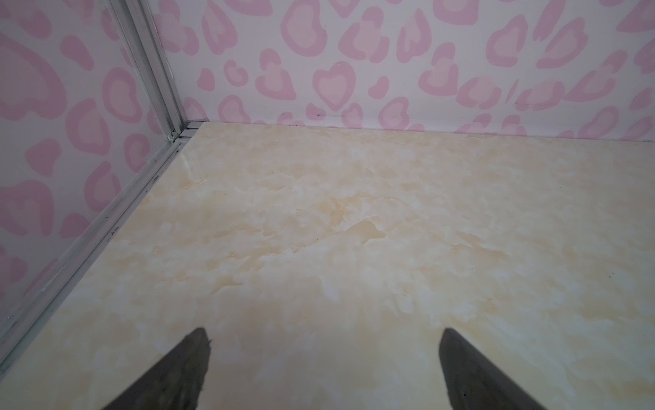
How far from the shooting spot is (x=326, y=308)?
0.668ft

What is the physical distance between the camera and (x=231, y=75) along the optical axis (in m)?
0.400

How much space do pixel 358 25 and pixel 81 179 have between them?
422 millimetres

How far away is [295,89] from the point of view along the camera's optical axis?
41.4 centimetres

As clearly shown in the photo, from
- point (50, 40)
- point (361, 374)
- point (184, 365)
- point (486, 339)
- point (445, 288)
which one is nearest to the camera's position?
point (184, 365)

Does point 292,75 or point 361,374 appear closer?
point 361,374

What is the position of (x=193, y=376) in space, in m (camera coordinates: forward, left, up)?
(0.083, 0.047, -0.056)

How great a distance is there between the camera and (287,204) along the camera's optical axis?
0.938ft

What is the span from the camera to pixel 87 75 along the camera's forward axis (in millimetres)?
290

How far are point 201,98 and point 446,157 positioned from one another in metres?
0.428

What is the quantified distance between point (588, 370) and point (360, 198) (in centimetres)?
22.8

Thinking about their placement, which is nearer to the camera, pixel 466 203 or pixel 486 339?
pixel 486 339

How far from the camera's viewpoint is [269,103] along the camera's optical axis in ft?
1.411

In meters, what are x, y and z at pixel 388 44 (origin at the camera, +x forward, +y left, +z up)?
(0.372, -0.094, 0.232)

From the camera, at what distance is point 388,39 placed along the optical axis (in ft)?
1.205

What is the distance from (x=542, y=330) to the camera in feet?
0.658

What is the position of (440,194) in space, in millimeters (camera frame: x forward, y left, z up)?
(313, -146, 12)

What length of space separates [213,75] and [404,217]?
37.6 cm

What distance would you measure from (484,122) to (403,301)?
39.7 cm

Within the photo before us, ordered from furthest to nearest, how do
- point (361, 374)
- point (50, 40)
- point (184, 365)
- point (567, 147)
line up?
point (567, 147)
point (50, 40)
point (361, 374)
point (184, 365)

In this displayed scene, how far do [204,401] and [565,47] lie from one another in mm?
607

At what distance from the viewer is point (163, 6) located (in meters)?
0.341
